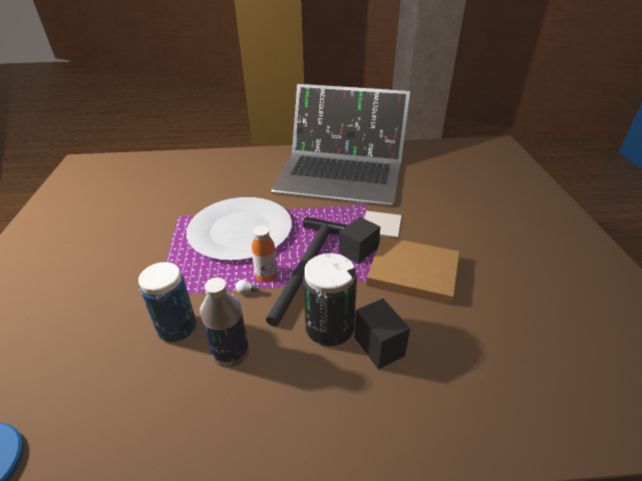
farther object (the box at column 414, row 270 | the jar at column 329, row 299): The box
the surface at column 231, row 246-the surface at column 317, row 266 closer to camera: The surface at column 317, row 266
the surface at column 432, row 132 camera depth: 102 inches
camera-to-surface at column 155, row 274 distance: 27 inches
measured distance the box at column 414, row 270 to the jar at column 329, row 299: 10 inches
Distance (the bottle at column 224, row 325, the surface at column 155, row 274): 6 inches
